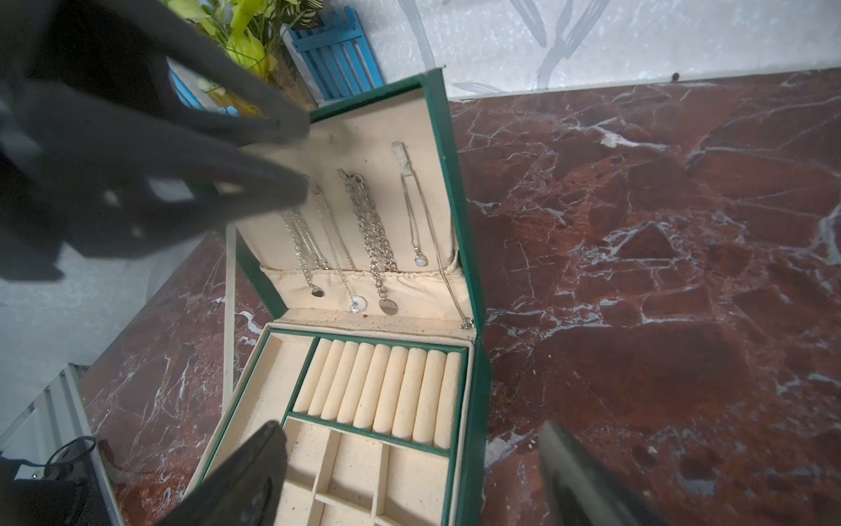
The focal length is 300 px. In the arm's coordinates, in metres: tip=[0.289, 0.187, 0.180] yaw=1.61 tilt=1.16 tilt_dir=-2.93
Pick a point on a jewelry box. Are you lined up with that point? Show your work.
Jewelry box: at (372, 384)
Going straight down, the gripper lands at: (499, 479)
Offset right in the picture ≈ -0.083 m
Offset up in the picture ≈ 0.058 m
Picture right, in the arm's axes = (cos(yaw), sin(yaw)) = (cos(1.61), sin(1.61)) = (-0.039, 0.999)
Picture up, in the arm's axes = (-sin(yaw), cos(yaw)) = (-0.999, -0.039)
Move = offset right × picture right + offset up × picture up = -0.083 × (-0.039, 0.999) + 0.058 × (-0.999, -0.039) = (-0.055, -0.085) m
Goal = tip + move = (0.289, 0.187) + (-0.055, -0.085) = (0.234, 0.102) m
Length of the move = √((-0.055)² + (-0.085)²) = 0.101 m
Lined up (within 0.02 m)? 0.101 ≥ 0.02, so no
